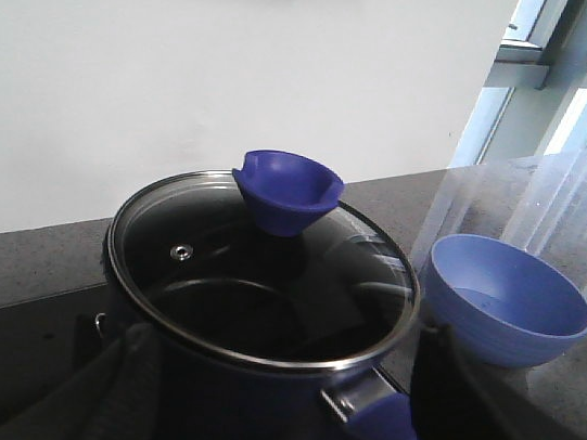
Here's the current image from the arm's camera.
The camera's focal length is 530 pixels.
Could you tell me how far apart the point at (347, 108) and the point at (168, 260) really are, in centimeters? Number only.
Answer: 43.8
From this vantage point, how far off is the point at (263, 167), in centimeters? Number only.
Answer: 28.9
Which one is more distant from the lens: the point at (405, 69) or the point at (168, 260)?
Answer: point at (405, 69)
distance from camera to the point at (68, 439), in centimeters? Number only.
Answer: 7.1
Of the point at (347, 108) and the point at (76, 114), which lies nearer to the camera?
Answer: point at (76, 114)
